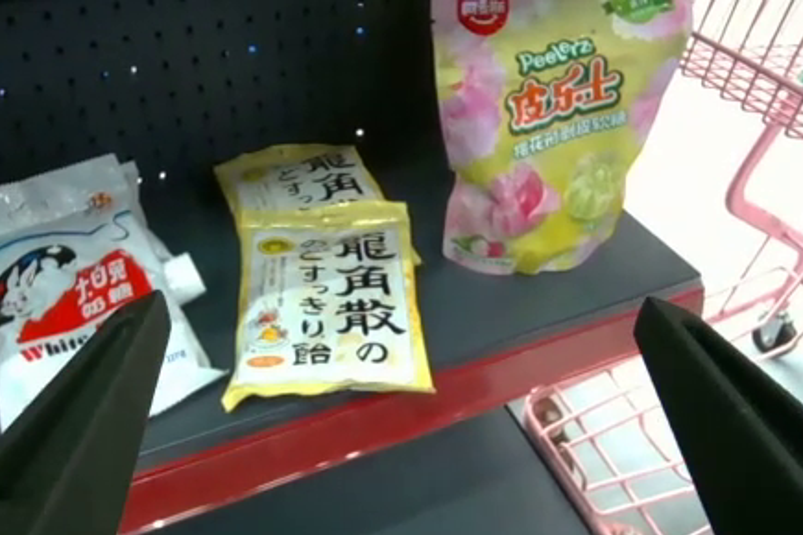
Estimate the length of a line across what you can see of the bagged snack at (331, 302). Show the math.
Real size: about 12.0 cm
Endpoints: (239, 311), (414, 295)
Size in the image = sqrt((414 - 239)^2 + (311 - 295)^2) = 176 px
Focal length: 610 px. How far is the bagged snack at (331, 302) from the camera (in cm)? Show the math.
Distance from the camera = focal length * real size / size in the image = 610 * 12.0 / 176 = 41.6 cm
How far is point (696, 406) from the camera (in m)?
0.106
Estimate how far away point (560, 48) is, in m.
0.388
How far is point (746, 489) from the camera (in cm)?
9.2
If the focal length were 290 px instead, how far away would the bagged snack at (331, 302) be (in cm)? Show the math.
Distance from the camera = focal length * real size / size in the image = 290 * 12.0 / 176 = 19.8 cm
